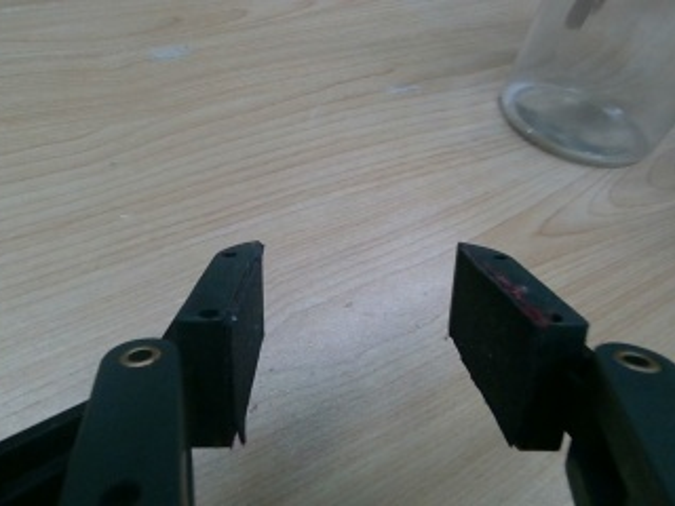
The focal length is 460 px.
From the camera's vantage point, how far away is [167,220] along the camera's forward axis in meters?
0.17

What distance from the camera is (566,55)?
0.21 meters

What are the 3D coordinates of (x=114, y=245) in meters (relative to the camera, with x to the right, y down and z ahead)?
(-0.077, -0.003, 0.154)

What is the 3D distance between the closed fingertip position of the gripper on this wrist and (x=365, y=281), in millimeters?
46

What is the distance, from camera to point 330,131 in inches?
8.36

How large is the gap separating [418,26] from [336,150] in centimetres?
14.9

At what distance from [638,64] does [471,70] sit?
0.09 m

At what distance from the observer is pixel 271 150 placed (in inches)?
7.81

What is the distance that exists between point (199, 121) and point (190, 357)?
0.523ft

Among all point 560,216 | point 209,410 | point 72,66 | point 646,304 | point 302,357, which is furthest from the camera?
point 72,66

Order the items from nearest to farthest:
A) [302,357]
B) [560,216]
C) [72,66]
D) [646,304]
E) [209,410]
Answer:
[209,410] < [302,357] < [646,304] < [560,216] < [72,66]

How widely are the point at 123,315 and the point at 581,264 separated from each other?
16.4cm

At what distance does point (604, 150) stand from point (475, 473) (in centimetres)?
17.2

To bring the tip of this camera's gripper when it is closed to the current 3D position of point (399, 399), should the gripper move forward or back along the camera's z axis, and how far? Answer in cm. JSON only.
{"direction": "forward", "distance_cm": 1.9}

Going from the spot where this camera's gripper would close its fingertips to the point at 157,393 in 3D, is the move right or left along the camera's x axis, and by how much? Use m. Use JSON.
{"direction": "left", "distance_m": 0.027}

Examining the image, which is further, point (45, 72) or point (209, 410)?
point (45, 72)

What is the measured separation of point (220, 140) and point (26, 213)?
0.08 m

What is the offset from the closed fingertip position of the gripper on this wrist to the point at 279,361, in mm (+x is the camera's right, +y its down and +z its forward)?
(-21, 25, 21)

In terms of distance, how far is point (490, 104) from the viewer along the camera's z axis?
24.7 centimetres

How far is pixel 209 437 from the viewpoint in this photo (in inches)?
2.92

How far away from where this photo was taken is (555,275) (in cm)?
17.3

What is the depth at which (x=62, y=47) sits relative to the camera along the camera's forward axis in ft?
0.76

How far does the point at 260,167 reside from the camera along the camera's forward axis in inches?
7.49

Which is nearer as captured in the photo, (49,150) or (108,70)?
(49,150)

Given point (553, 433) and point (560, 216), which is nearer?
point (553, 433)

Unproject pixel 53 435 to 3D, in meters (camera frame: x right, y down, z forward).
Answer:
(-0.039, 0.025, 0.060)

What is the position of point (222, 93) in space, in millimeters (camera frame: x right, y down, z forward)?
(-56, -78, 221)
